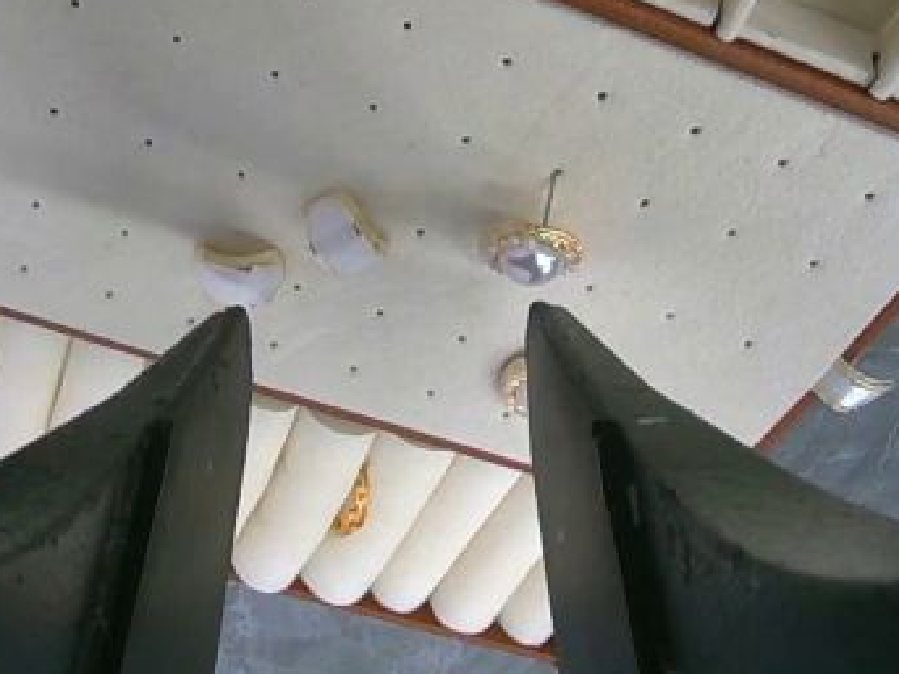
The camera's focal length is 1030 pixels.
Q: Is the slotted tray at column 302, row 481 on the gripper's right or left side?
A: Left.
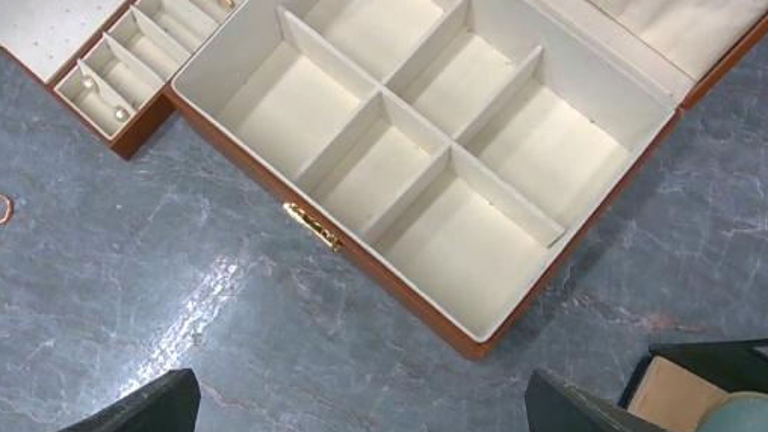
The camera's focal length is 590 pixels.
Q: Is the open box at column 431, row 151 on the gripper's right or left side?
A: Right.
